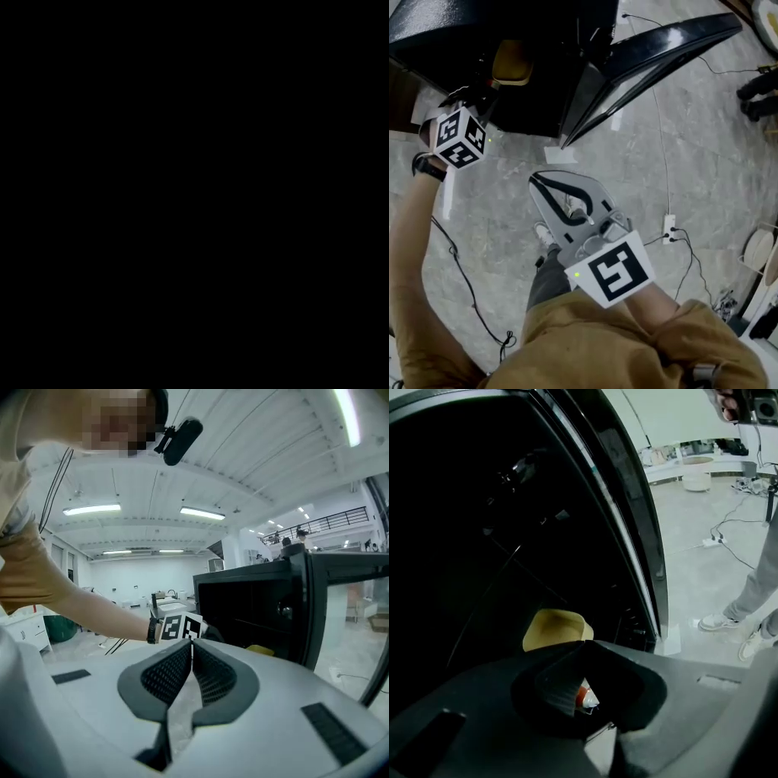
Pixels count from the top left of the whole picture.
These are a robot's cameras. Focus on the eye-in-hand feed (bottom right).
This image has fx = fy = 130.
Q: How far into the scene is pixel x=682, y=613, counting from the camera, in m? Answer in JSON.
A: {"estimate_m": 0.724}
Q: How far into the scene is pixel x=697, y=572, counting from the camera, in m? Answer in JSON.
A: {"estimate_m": 0.786}
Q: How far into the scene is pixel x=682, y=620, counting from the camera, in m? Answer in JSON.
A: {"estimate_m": 0.701}
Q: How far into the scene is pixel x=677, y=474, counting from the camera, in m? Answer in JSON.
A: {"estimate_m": 1.523}
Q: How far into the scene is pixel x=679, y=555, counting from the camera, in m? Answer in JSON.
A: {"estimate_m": 0.959}
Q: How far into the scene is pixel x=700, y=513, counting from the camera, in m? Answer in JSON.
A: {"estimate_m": 1.017}
